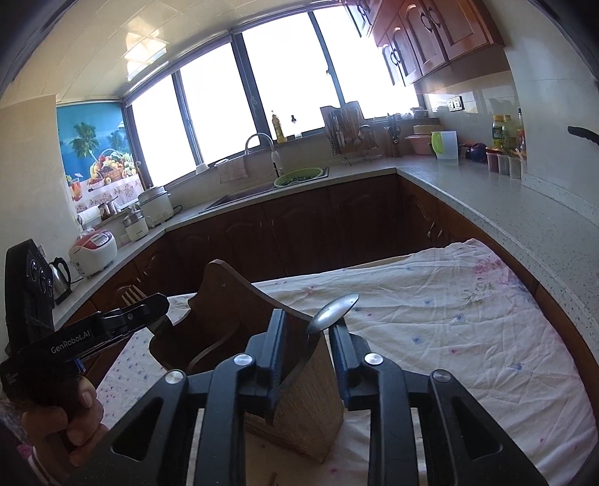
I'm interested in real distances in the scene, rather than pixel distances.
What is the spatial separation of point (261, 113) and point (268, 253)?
1159 mm

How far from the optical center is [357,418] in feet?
0.614

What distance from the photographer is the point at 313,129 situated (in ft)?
5.128

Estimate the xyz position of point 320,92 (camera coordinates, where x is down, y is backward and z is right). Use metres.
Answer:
(-1.270, -1.446, 0.123)

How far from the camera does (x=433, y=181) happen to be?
646 mm

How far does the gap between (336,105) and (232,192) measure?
106.2 centimetres

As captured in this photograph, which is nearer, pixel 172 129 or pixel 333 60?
pixel 333 60

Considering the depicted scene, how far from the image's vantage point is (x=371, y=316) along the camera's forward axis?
31.2 cm

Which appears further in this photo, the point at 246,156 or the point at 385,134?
the point at 246,156

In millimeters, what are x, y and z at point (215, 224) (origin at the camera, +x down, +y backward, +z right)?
(-188, -1253, -512)

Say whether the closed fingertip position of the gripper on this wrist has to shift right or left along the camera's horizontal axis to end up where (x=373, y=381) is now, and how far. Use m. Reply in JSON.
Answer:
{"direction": "right", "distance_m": 0.024}

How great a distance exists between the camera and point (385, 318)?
0.299m

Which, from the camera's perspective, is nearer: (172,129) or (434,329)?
(434,329)

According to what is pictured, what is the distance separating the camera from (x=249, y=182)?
5.396ft

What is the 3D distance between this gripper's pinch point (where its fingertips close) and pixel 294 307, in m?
0.251

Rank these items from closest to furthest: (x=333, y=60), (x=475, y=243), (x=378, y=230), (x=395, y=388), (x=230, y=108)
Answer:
(x=395, y=388) → (x=475, y=243) → (x=378, y=230) → (x=333, y=60) → (x=230, y=108)

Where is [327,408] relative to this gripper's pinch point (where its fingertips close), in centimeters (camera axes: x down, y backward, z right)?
(7.9, -1.8, 1.7)

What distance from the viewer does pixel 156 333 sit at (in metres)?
0.168

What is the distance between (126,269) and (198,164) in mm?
1221

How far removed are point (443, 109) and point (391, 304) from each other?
1.587m

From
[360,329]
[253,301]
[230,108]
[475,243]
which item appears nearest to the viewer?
[253,301]

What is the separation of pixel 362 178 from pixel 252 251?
0.729m

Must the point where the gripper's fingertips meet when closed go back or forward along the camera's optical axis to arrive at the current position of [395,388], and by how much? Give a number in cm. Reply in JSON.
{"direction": "back", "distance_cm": 6.7}

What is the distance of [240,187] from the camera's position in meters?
1.669

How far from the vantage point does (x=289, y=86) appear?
1445 mm

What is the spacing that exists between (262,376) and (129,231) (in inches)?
66.56

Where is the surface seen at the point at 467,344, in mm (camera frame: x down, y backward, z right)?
(106, -212, 197)
